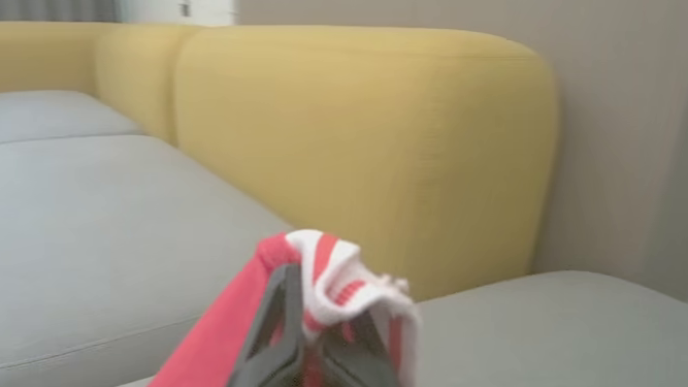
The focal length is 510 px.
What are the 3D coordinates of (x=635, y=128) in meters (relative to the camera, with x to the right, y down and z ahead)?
(0.430, -0.095, 0.777)

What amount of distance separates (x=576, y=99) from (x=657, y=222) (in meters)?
0.227

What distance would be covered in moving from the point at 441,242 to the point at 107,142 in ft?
3.383

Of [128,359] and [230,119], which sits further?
[230,119]

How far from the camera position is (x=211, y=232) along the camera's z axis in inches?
31.51

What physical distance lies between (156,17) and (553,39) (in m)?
2.302

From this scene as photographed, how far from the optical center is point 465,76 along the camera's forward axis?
71.0cm

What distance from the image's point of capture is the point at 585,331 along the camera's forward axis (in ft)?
1.827

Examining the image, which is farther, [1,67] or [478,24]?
[1,67]

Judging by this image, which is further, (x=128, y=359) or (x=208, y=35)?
(x=208, y=35)

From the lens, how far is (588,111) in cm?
83.0

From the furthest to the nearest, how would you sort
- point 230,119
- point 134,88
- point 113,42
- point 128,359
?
point 113,42 → point 134,88 → point 230,119 → point 128,359

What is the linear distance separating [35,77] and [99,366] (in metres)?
2.433

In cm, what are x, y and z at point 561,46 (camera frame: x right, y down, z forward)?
(35.1, -23.6, 85.7)

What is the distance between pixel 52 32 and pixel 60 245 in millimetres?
2228

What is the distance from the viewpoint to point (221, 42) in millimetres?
1309

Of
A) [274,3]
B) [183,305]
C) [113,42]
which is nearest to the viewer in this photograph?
[183,305]

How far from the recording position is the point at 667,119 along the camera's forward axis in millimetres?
741

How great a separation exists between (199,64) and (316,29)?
0.469 m

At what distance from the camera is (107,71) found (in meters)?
2.292

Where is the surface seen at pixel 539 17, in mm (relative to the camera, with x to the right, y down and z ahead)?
(324, -292, 883)

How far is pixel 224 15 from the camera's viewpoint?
76.34 inches

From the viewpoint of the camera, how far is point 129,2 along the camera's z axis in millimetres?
3062
